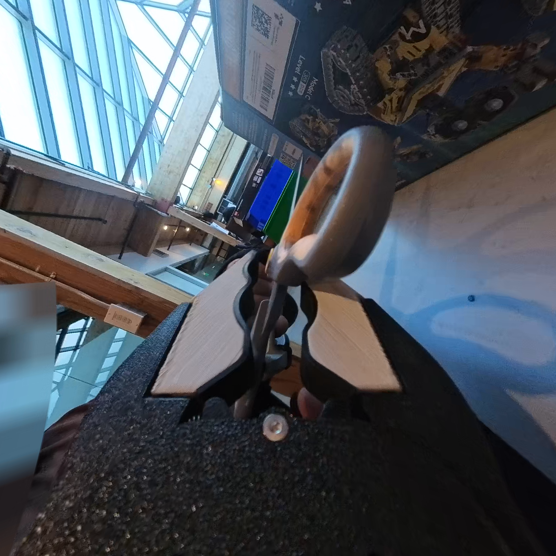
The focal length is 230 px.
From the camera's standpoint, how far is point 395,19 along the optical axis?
0.129 m

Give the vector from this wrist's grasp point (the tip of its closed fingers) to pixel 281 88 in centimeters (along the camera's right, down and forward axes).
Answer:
(0.3, -15.4, 5.4)

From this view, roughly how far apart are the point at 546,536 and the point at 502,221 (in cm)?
13.6

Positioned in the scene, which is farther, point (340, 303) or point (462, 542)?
point (340, 303)

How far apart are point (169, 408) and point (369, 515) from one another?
1.86 inches

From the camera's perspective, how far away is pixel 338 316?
8.8 centimetres

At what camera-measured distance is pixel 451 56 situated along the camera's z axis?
134 millimetres

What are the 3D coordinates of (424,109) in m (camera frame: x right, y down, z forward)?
(0.105, -0.121, 0.167)

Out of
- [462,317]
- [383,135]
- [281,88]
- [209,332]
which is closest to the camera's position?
[383,135]

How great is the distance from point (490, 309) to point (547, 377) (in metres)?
0.037

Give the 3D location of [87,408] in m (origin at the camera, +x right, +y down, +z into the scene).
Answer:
(-0.311, 0.213, 0.381)

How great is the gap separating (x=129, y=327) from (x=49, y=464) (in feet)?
1.887

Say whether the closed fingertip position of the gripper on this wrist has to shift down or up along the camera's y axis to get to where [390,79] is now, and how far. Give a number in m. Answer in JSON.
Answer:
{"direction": "up", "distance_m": 0.121}

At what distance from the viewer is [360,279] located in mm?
250

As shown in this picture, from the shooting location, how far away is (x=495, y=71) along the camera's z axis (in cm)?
13.1

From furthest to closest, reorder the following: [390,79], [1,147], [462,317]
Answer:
[1,147] > [390,79] > [462,317]

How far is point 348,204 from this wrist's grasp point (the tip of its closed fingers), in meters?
0.096

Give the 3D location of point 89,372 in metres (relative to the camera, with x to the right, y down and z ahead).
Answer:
(-2.071, 1.043, 2.564)

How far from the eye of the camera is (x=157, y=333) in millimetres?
80

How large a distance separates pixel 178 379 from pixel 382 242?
0.235 m

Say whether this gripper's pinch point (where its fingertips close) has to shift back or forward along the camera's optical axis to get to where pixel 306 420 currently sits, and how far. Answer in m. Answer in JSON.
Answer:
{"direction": "back", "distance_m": 0.100}

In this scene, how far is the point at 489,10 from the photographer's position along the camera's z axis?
0.112 metres

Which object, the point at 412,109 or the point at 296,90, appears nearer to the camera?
the point at 412,109

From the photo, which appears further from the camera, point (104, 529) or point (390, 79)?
point (390, 79)

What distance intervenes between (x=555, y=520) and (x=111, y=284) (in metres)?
1.043

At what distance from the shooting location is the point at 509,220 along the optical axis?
13.0 cm

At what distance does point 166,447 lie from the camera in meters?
0.048
